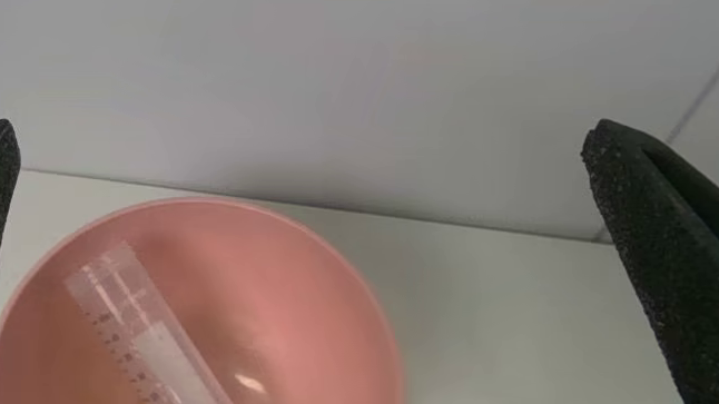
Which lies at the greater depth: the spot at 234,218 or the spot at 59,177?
the spot at 59,177
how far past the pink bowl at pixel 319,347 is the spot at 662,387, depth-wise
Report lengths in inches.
approx. 2.7 inches
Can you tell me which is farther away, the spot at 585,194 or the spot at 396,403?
the spot at 585,194
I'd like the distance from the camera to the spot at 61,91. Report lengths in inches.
approx. 13.0 inches
